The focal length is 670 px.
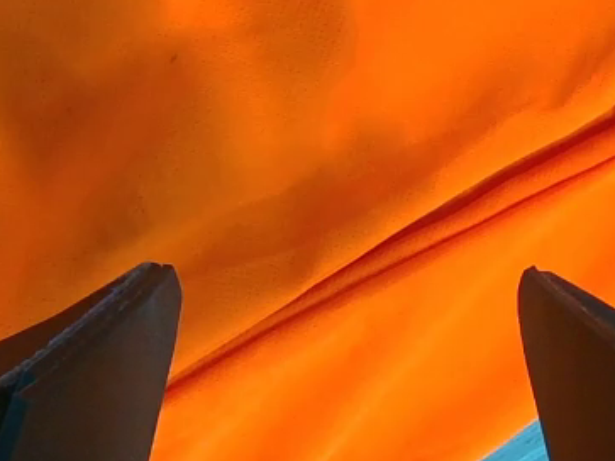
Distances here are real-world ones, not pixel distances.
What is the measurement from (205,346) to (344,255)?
0.149 ft

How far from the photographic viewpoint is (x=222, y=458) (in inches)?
8.13

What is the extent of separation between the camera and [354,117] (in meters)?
0.18

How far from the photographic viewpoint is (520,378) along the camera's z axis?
9.43 inches

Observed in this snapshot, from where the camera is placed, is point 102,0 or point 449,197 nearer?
point 102,0

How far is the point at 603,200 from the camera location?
21.8 cm

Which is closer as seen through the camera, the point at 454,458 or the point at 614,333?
the point at 614,333

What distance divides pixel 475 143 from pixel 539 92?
0.02 metres

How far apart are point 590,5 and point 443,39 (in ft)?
0.15

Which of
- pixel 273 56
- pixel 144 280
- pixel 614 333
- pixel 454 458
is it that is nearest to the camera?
pixel 614 333

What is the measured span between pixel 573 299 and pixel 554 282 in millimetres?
11

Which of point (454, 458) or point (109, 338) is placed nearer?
point (109, 338)

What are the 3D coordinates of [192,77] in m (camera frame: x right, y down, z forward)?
(-0.027, -0.037, 0.159)

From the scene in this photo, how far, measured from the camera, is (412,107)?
0.588 feet

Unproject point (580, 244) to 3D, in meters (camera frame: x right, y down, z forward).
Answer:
(0.095, 0.005, 0.226)

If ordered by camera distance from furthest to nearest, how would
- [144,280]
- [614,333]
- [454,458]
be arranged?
1. [454,458]
2. [144,280]
3. [614,333]

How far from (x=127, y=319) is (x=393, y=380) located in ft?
0.39

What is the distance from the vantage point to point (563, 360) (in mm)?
115

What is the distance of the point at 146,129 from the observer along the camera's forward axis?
6.33 inches

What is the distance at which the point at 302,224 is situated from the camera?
18.2cm

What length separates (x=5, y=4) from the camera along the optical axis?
0.14 m

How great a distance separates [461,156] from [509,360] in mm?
87

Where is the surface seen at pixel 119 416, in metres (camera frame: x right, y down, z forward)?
(-0.031, 0.031, 0.116)
